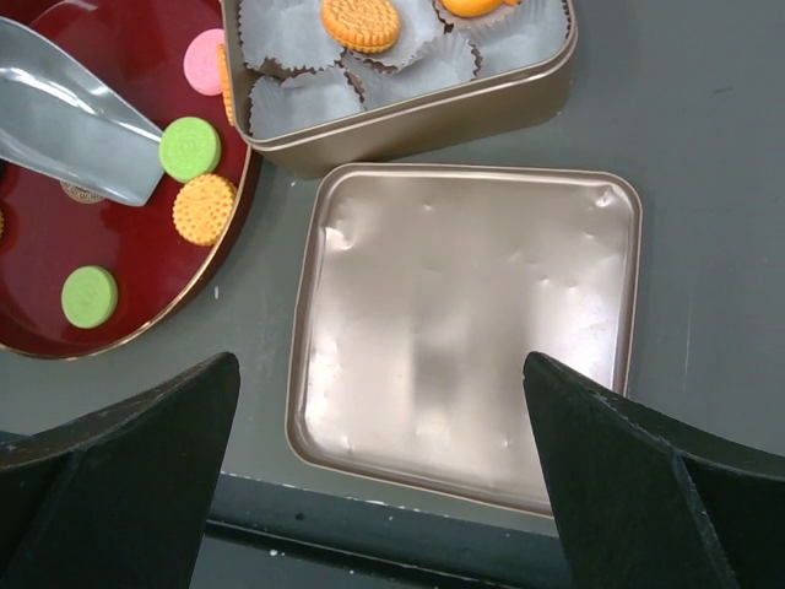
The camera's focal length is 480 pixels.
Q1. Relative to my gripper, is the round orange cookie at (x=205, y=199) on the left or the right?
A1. left

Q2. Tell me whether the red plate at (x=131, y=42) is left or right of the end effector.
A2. left

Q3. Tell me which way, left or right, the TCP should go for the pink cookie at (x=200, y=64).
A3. left

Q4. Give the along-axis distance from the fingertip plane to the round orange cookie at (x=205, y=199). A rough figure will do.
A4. ~17 cm

